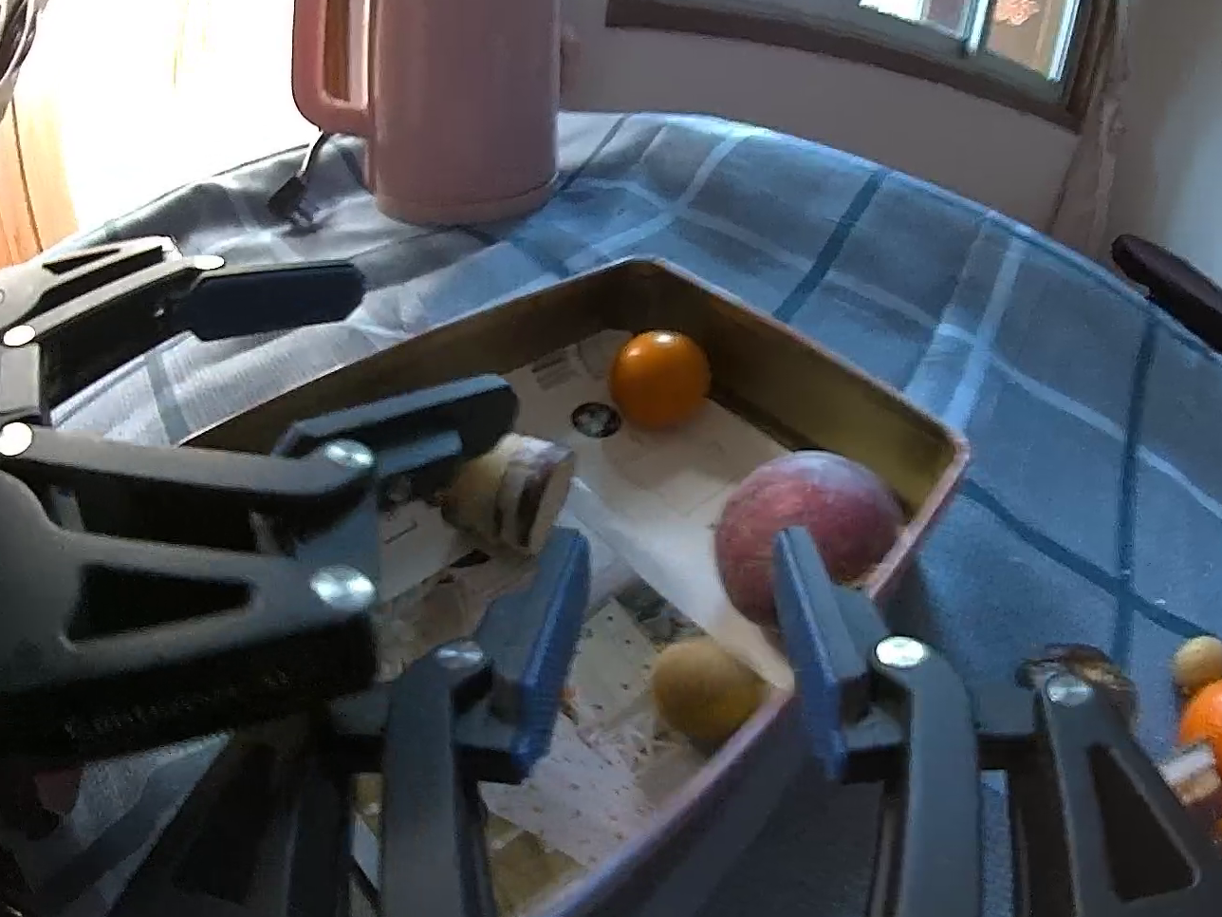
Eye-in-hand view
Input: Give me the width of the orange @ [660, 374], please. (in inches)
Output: 1.4 inches
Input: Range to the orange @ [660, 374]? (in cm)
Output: 20.4 centimetres
